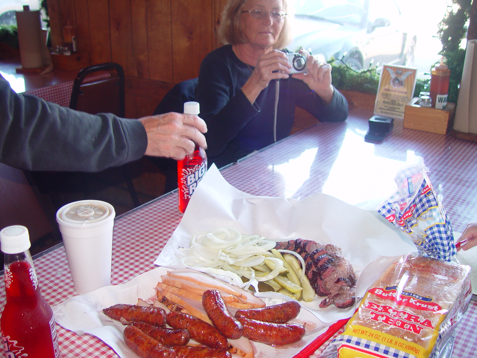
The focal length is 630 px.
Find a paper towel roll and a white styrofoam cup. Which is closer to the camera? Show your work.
Paper towel roll: at (30, 38), depth ~ 275.4 cm
White styrofoam cup: at (88, 242), depth ~ 106.8 cm
Depths: 106.8 < 275.4
Closer: white styrofoam cup
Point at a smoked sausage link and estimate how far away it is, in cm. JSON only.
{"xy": [272, 331], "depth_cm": 100.7}
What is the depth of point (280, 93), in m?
2.137
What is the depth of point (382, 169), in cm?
163.3
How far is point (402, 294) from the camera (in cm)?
102.5
